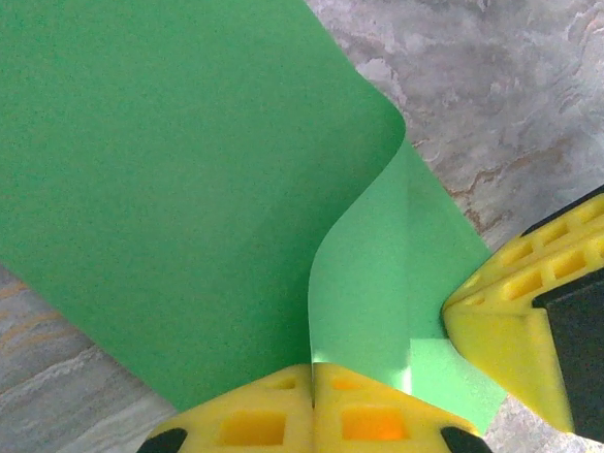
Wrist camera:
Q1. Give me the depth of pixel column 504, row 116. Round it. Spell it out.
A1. fourteen centimetres

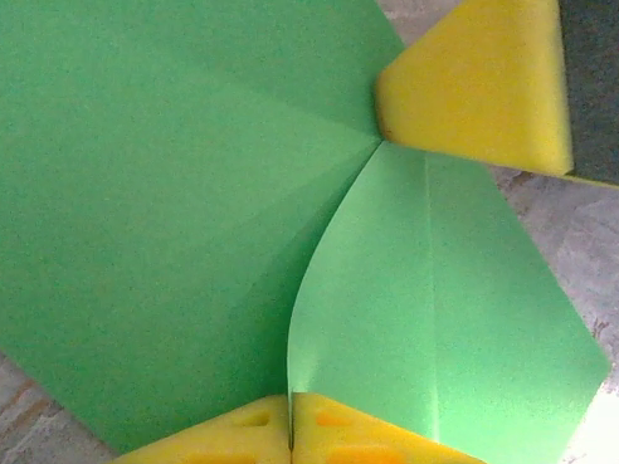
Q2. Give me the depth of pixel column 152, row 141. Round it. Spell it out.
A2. eight centimetres

